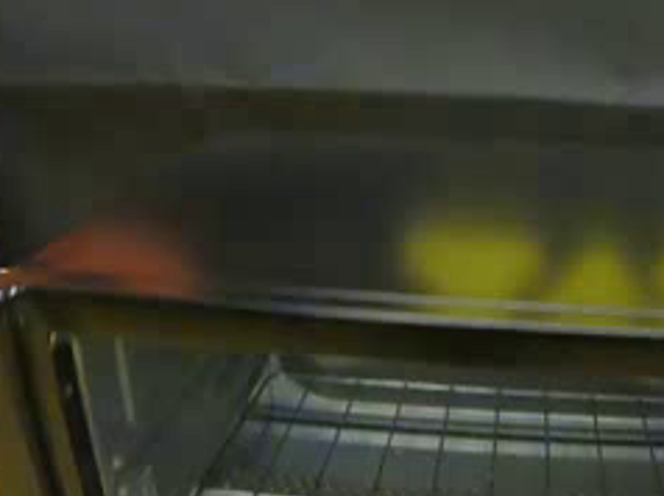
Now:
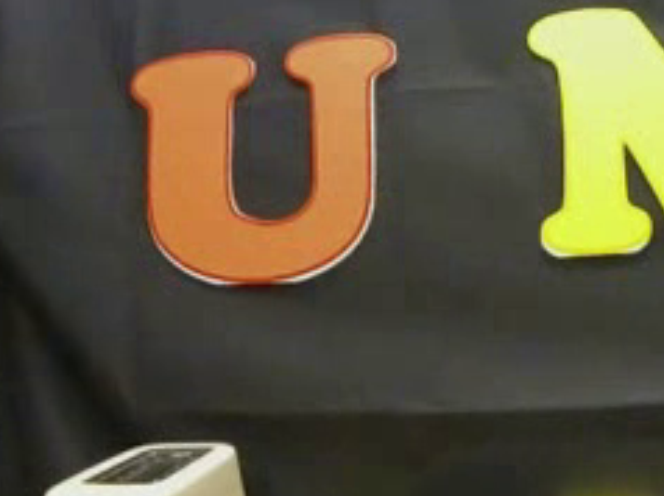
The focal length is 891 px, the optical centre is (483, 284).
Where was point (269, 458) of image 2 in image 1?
[15, 147]
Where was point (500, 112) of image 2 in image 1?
out of view
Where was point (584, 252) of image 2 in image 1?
out of view
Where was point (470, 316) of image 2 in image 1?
out of view
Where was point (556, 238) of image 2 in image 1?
out of view
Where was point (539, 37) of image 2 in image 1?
out of view
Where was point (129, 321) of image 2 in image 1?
out of view
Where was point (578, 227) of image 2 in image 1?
out of view
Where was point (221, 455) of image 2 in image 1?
out of view
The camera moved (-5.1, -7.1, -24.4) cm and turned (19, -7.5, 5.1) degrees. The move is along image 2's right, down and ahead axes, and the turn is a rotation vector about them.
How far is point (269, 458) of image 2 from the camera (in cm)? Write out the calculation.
In image 1: (15, 147)
Lens distortion: too large to triangulate
Estimated depth: about 92.5 cm
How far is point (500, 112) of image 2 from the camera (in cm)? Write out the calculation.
In image 1: out of view, so can't triangulate
Estimated depth: about 91.6 cm
